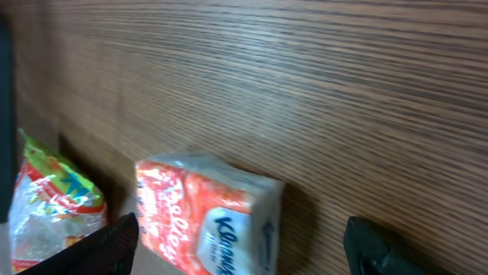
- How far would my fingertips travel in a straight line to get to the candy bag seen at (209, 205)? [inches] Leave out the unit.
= 0.6
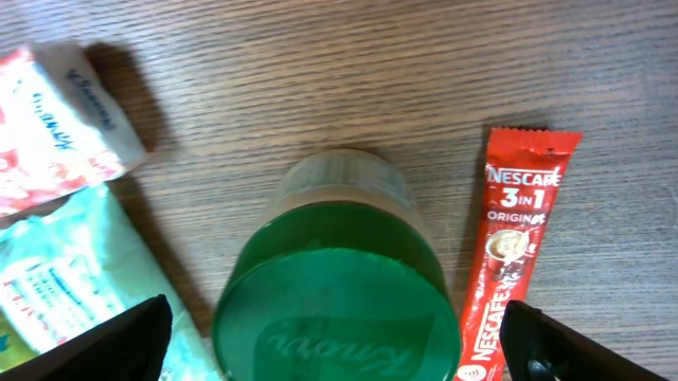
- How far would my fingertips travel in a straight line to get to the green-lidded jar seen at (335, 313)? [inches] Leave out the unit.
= 0.7
